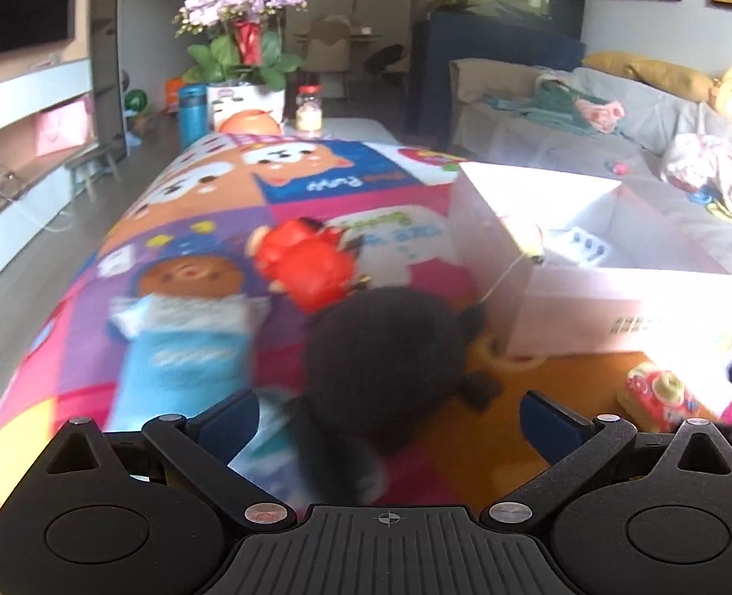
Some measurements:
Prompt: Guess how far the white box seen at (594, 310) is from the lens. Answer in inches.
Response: 9.0

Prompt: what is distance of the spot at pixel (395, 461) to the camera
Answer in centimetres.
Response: 19.0

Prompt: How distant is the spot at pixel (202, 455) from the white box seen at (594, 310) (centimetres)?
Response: 23.3

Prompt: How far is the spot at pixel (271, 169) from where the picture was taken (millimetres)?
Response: 471

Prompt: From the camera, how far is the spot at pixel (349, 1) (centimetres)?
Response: 417.2

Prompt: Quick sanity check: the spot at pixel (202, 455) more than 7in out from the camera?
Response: no

